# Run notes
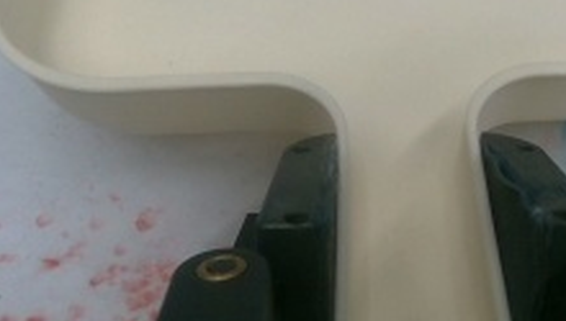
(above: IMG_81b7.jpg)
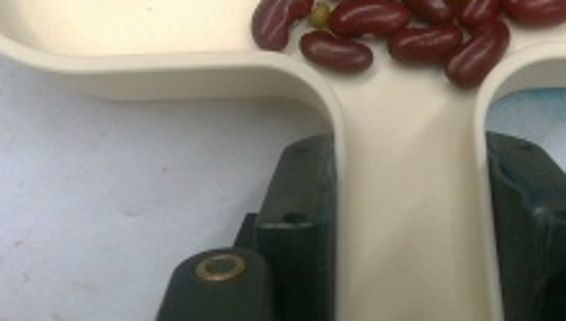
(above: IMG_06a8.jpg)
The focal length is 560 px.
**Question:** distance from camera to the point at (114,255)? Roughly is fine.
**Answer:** about 12 cm

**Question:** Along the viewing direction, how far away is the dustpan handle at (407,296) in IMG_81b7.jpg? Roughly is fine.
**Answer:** about 9 cm

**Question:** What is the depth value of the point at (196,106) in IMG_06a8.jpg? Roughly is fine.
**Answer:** about 12 cm

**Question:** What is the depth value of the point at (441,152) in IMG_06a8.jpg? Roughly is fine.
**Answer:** about 10 cm

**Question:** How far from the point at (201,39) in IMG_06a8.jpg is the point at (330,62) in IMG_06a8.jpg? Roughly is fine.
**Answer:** about 3 cm

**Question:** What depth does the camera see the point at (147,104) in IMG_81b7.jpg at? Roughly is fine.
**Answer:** about 11 cm

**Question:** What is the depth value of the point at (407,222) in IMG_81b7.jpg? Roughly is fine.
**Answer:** about 10 cm

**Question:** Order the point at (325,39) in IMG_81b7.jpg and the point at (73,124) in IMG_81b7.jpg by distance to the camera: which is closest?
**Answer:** the point at (325,39) in IMG_81b7.jpg

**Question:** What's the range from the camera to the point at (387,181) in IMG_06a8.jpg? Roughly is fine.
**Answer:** about 10 cm

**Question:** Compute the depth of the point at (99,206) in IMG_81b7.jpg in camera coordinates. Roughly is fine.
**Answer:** about 15 cm

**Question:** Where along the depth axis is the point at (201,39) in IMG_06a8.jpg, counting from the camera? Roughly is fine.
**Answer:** about 12 cm

